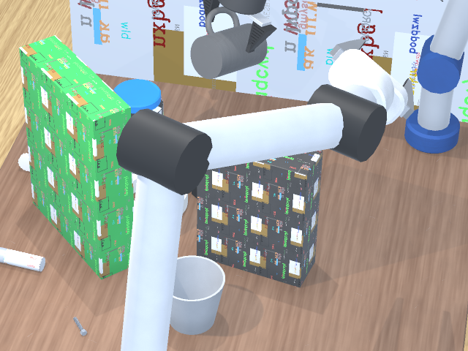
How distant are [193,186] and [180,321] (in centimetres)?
51.9

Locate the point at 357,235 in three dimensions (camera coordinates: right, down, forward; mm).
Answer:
(181, 88, 2143)

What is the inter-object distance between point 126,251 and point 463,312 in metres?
0.478

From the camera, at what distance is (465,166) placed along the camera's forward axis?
7.462ft

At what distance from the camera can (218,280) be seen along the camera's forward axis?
1.976 metres

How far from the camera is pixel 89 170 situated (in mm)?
1950

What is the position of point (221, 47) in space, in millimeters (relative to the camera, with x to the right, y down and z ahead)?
(-19, -198, 2246)

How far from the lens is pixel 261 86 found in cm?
257.8

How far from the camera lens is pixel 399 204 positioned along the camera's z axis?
2199mm

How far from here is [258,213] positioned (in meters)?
2.000

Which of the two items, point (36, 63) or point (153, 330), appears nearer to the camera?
point (153, 330)

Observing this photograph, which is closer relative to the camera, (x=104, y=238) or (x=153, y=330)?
(x=153, y=330)

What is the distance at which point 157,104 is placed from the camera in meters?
2.170

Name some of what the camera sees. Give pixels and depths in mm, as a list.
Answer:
- mug (224, 48): 2249 mm

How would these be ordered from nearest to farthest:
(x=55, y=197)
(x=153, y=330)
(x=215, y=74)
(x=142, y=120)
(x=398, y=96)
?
1. (x=142, y=120)
2. (x=153, y=330)
3. (x=398, y=96)
4. (x=55, y=197)
5. (x=215, y=74)

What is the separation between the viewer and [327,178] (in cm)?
224.5

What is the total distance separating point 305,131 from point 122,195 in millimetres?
496

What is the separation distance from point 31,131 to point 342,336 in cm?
52.9
